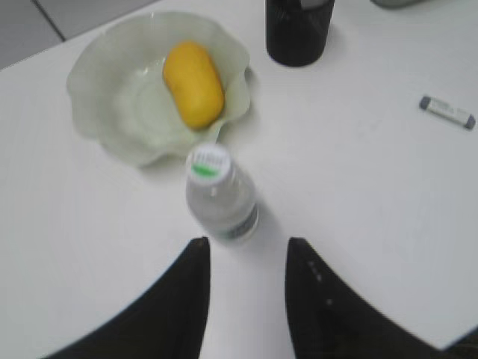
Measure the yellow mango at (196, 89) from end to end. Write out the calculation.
True span ~ 10.2 cm
Edge pixels: (176, 44), (212, 122)
Apparent span = sqrt((212 - 176)**2 + (122 - 44)**2) = 86 px
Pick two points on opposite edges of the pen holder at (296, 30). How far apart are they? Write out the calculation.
True span ~ 7.3 cm
Edge pixels: (267, 33), (327, 33)
Apparent span = 327 - 267 = 60 px
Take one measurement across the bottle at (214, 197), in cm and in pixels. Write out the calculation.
True span ~ 5.3 cm
Edge pixels: (193, 215), (244, 173)
Apparent span = sqrt((244 - 193)**2 + (215 - 173)**2) = 66 px
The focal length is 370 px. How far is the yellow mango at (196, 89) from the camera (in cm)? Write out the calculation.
Distance = focal length * true span / apparent span = 370 * 10.2 / 86 = 43.9 cm
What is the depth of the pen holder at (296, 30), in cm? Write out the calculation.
Distance = focal length * true span / apparent span = 370 * 7.3 / 60 = 45.0 cm
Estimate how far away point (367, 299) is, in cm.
36.1
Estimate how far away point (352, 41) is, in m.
0.483
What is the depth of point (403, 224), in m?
0.387
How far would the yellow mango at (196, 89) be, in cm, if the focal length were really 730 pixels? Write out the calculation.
Distance = focal length * true span / apparent span = 730 * 10.2 / 86 = 86.6 cm
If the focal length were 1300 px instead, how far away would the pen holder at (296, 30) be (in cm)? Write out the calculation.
Distance = focal length * true span / apparent span = 1300 * 7.3 / 60 = 158.2 cm
